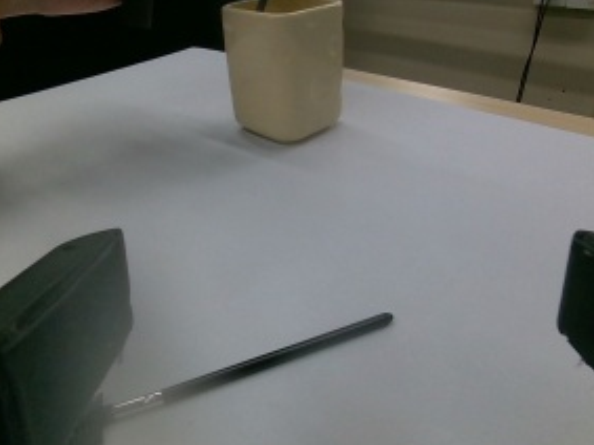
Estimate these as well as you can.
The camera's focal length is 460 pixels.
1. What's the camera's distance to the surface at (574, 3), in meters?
About 1.200 m.
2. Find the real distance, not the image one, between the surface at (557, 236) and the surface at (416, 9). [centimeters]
approx 139.5 cm
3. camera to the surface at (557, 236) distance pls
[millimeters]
The camera is 279 mm from the surface at (557, 236).
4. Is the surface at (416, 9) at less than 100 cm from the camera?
No
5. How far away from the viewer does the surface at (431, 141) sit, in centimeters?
I'd say 39.6 cm.
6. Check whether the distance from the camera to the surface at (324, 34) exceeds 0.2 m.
Yes
